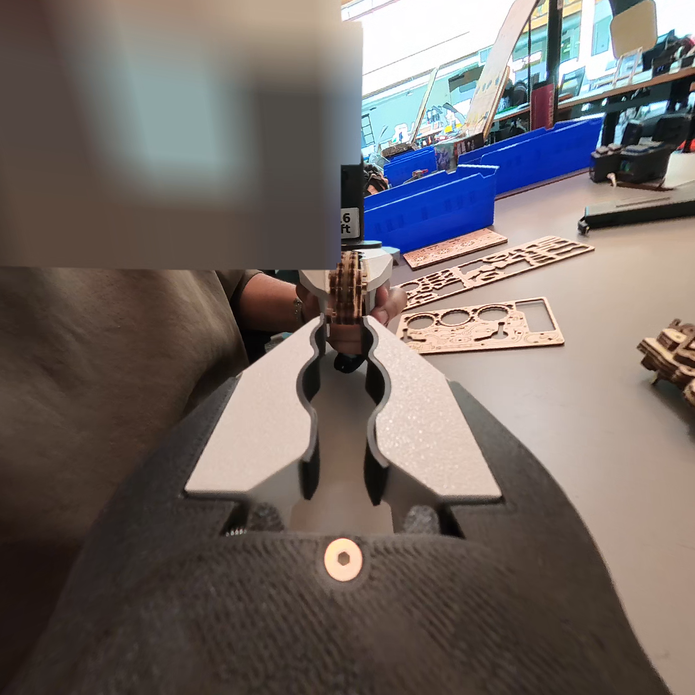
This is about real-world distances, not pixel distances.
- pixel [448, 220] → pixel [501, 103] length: 510 centimetres.
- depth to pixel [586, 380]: 25 centimetres.
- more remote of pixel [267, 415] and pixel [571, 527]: Pixel [267, 415].
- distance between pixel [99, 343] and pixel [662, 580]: 33 centimetres.
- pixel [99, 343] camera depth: 20 centimetres.
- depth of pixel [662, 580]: 14 centimetres.
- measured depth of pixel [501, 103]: 422 centimetres.
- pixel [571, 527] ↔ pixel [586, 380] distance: 24 centimetres.
